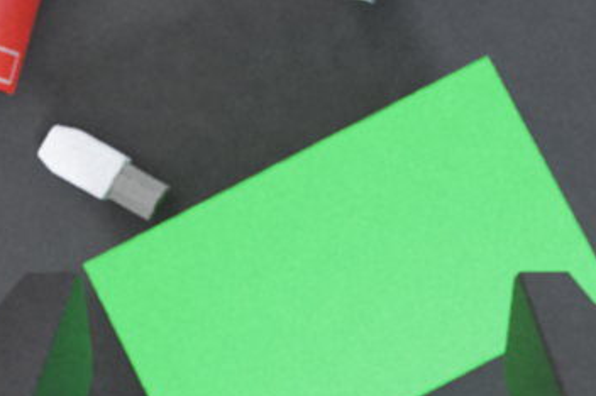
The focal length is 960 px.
(1) find the forward offset of the spot at pixel x=375, y=290 from the fingertips along the tool axis
(Unit: millimeters) Roughly is fine.
Solution: 76 mm.
(2) What is the lateral distance, with direction, from the gripper tips to the block at x=346, y=269, in millimeters? Roughly is fine.
Solution: Right: 11 mm.
(3) Compare the spot at pixel x=270, y=369 and the plug: which is nearer the fingertips?
Solution: The spot at pixel x=270, y=369.
(4) If I wanted my jaws lined up with the spot at pixel x=375, y=290, how far would I slide sideways, in millimeters? Roughly is fine.
Solution: Right: 17 mm.
(5) how much further does the gripper need to advance to be level with the block at x=346, y=269
(Unit: millimeters) Roughly is fine.
Solution: 78 mm.
